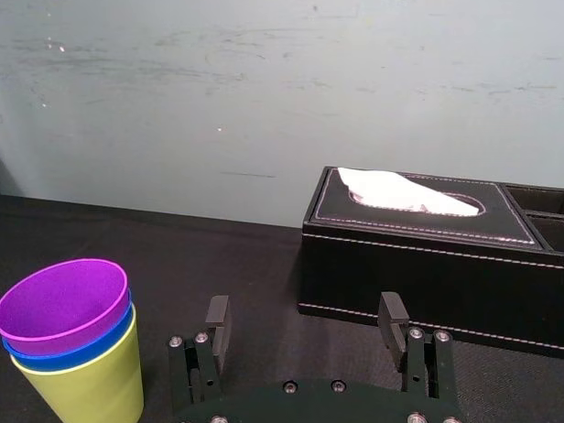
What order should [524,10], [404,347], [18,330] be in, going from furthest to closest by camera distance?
[524,10], [18,330], [404,347]

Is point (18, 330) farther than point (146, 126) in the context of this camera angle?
No

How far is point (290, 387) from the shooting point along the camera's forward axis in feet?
0.401

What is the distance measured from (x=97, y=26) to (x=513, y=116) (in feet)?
2.415

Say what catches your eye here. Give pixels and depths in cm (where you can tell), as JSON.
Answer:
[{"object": "blue band", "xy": [69, 353]}, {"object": "lime wall", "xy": [81, 395], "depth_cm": 18.8}]

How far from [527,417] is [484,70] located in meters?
0.491

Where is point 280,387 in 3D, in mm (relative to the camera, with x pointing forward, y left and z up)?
(120, 0, -60)

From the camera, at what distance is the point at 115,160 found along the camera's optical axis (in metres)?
0.791

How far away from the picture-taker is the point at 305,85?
622 mm

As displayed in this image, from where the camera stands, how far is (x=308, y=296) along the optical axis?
31.4cm

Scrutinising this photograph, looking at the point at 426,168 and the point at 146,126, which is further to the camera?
the point at 146,126

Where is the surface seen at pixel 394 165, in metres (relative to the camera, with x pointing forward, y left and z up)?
(0.651, -0.202, 0.083)

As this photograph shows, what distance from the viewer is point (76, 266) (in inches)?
8.52

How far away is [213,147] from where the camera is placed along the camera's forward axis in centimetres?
71.9

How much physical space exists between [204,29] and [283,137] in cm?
22.8

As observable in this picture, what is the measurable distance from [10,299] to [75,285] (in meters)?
0.035

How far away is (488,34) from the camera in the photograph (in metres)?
0.526

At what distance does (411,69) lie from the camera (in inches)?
22.48
